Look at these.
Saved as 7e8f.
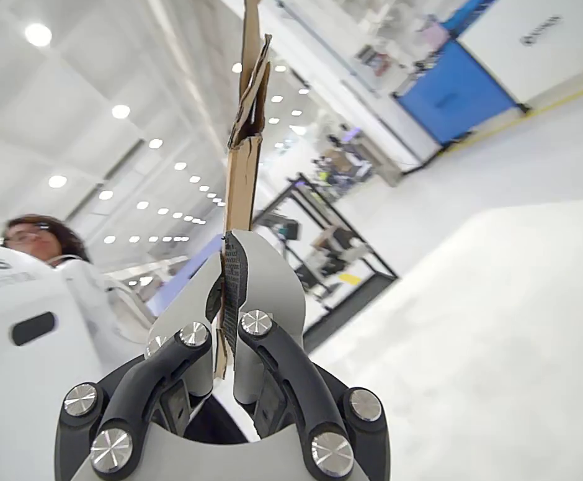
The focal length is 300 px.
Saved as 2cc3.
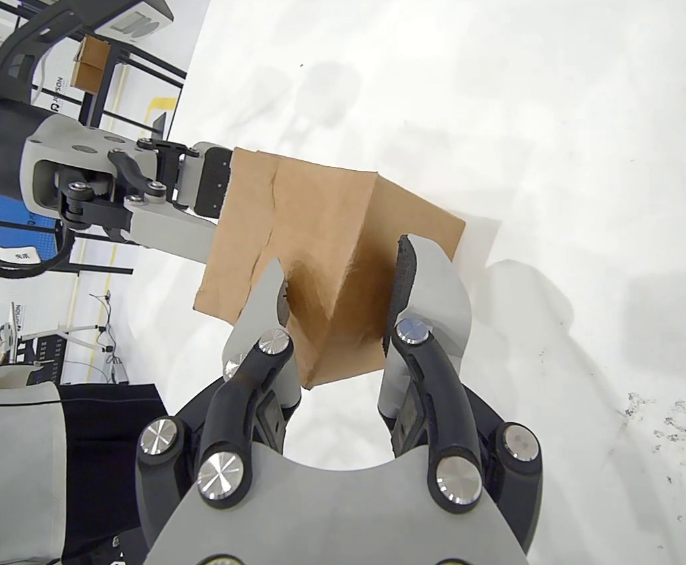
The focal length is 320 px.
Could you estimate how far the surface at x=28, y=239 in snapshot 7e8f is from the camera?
81.5 centimetres.
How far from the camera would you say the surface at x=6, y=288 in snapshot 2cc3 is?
295.6 centimetres.
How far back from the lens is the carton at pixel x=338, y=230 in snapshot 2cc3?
11.8 centimetres.
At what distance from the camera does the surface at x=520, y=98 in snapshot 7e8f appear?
315.4 centimetres.
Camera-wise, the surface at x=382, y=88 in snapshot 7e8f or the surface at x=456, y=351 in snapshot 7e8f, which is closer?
The surface at x=456, y=351 in snapshot 7e8f.
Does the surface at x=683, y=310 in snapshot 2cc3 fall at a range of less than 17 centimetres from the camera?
Yes.
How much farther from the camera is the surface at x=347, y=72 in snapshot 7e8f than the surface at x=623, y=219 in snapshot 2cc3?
378.9 centimetres.
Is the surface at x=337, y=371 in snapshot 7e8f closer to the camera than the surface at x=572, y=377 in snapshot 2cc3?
No.
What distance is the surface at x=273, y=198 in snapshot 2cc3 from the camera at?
13.5 centimetres.
